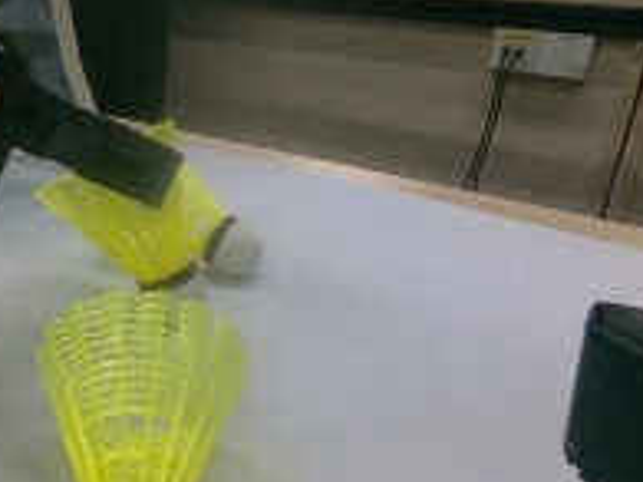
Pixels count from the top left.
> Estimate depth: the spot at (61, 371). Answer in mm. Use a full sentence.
The distance from the camera to the spot at (61, 371) is 195 mm.
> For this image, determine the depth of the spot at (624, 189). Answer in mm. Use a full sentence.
Along the camera's viewing axis, the spot at (624, 189) is 1595 mm out.
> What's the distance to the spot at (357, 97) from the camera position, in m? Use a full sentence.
From where the picture was taken, the spot at (357, 97) is about 1.793 m away.
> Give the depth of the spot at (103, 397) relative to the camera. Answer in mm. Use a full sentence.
The estimated depth of the spot at (103, 397) from the camera is 188 mm.
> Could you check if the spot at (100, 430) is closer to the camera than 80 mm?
No.
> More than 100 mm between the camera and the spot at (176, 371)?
Yes.
